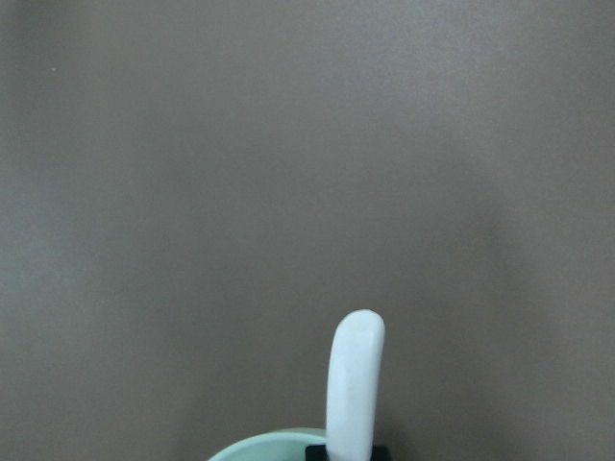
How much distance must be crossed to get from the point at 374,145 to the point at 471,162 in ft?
0.171

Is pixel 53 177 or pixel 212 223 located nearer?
pixel 212 223

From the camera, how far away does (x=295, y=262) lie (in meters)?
0.253

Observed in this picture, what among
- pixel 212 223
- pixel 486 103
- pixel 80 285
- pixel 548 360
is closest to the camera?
pixel 548 360

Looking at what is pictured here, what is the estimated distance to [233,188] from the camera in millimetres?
271

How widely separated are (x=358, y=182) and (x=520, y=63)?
0.103 metres

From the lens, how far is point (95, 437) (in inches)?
11.01

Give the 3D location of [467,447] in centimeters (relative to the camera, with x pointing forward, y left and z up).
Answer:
(21.6, -7.7, -10.6)

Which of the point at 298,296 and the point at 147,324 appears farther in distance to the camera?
the point at 147,324

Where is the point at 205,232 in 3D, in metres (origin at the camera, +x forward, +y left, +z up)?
(0.273, 0.064, -0.002)

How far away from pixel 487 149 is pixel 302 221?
10.6cm

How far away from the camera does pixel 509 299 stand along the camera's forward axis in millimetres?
218

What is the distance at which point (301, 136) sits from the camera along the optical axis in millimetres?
261

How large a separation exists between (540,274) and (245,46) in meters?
0.215

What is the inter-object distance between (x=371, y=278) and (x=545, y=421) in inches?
4.13

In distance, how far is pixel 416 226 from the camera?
0.236 metres

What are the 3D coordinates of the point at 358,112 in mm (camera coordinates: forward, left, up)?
(252, -29, 66)

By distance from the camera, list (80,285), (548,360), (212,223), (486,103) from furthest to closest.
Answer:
(80,285), (212,223), (486,103), (548,360)

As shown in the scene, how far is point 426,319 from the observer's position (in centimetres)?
22.9

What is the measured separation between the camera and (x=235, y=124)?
0.903 ft

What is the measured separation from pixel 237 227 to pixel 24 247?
0.549 feet

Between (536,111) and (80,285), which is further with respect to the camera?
(80,285)

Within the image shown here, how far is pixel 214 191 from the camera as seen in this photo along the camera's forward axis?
0.901 ft
